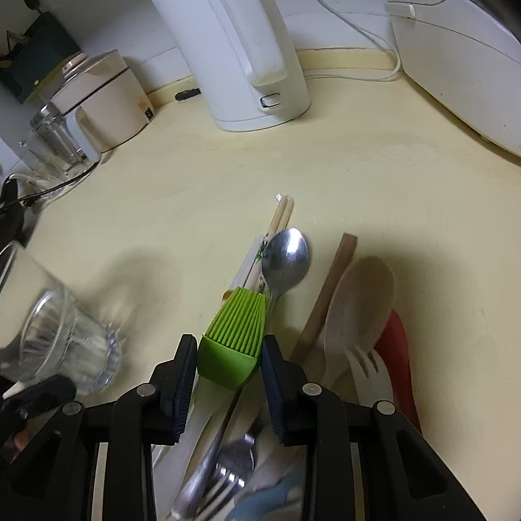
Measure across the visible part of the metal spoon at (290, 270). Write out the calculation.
Physical size ~ 3.0 cm
Edges: (262, 274), (308, 268)
Apparent size = sqrt((308 - 262)**2 + (274 - 268)**2) = 46 px
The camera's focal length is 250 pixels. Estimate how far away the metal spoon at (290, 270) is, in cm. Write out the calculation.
Depth = focal length * physical size / apparent size = 250 * 3.0 / 46 = 16.3 cm
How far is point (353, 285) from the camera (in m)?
0.126
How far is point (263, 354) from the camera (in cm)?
10.7
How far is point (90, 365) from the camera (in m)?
0.147
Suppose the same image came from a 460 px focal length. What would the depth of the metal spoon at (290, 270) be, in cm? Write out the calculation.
Depth = focal length * physical size / apparent size = 460 * 3.0 / 46 = 30.0 cm
